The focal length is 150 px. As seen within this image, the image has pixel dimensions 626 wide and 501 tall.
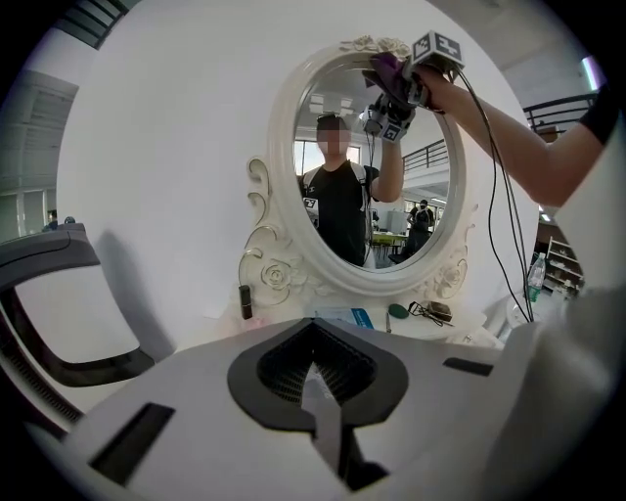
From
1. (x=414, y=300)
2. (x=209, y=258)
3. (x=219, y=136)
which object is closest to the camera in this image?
(x=219, y=136)

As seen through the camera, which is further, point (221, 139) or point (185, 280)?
point (185, 280)

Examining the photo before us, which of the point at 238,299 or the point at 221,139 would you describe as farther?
the point at 238,299

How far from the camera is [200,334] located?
1.019 ft

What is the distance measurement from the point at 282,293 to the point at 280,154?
28.1 cm

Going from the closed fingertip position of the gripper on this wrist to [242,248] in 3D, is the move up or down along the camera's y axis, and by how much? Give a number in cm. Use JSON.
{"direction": "up", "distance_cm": 5.5}

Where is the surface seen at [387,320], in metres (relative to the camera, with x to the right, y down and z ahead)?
(0.180, 0.169, 0.306)

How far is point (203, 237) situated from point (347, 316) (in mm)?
377

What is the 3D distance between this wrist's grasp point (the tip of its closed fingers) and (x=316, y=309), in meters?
0.241

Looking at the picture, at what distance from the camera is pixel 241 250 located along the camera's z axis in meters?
0.298

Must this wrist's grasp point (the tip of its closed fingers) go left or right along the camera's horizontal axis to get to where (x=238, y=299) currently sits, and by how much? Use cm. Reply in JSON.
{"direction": "left", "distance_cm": 18.0}

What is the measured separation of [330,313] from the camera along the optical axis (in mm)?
324

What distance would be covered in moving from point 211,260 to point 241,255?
0.084m

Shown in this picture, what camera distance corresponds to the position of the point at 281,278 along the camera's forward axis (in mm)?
291

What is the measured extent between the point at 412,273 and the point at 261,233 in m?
0.370

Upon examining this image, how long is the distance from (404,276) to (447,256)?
0.505 feet

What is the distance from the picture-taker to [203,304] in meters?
0.344

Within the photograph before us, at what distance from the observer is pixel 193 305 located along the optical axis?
34.6 centimetres

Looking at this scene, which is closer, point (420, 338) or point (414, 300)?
point (420, 338)

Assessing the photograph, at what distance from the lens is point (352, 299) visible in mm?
341

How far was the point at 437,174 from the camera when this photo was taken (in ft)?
9.932

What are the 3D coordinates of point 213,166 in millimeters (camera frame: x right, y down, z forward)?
(-203, -171, 251)

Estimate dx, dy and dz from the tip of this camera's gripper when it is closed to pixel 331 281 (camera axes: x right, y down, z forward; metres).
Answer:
(0.034, 0.016, 0.200)

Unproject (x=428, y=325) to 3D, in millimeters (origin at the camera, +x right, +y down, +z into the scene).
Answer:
(285, 186, 279)

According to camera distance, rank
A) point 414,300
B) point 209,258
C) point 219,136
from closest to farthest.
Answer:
point 219,136, point 209,258, point 414,300

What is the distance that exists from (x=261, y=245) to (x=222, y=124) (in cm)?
27.5

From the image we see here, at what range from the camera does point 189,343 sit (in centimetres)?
27.0
